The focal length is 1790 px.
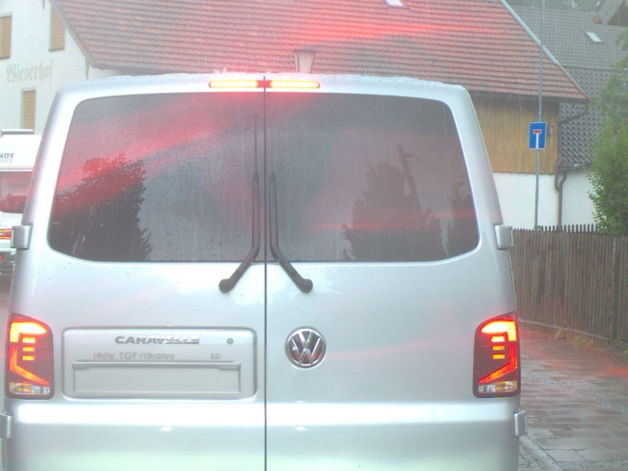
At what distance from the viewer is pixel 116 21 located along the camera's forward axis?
47130 mm

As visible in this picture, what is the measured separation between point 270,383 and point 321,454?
0.29m

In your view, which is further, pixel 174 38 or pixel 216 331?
pixel 174 38

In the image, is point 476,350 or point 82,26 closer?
point 476,350

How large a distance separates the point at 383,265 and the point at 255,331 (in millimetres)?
478

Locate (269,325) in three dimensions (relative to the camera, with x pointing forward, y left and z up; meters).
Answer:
(5.97, 0.15, -0.30)

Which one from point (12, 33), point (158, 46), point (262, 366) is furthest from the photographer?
point (12, 33)

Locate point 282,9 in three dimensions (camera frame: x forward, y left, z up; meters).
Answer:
(50.63, 0.90, 6.35)

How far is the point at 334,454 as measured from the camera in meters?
5.95

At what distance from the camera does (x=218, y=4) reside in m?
49.9

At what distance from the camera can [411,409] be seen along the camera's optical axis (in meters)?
6.00

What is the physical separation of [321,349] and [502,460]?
711 millimetres

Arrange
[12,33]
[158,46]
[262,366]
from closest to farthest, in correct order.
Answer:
[262,366] < [158,46] < [12,33]

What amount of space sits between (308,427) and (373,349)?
0.33m

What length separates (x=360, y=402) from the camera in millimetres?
5978

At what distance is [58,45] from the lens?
50.5 metres

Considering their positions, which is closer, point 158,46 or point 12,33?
point 158,46

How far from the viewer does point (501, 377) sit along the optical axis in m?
6.02

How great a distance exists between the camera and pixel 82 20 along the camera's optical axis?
46.7m

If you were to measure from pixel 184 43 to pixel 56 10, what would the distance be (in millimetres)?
5381

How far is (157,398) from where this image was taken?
5953mm

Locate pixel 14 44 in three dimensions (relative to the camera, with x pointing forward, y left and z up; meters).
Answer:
(53.34, 8.94, 5.66)

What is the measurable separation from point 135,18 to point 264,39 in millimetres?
3560
